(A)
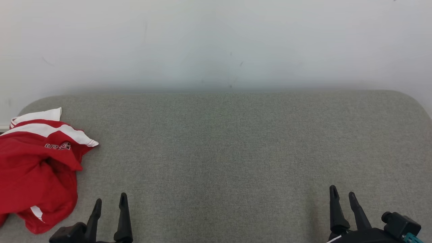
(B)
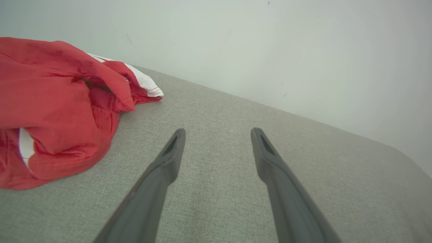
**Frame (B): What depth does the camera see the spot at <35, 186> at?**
The depth of the spot at <35, 186> is 16.1cm.

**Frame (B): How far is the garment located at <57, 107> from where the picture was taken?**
The garment located at <57, 107> lies at roughly 16.6cm from the camera.

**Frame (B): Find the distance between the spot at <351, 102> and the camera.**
The spot at <351, 102> sits 61.4cm from the camera.

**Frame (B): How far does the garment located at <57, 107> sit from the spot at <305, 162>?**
Measured in 3D, the distance from the spot at <305, 162> to the garment located at <57, 107> is 36.8cm.

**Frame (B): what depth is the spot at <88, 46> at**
Measured from the camera, the spot at <88, 46> is 57.3cm away.

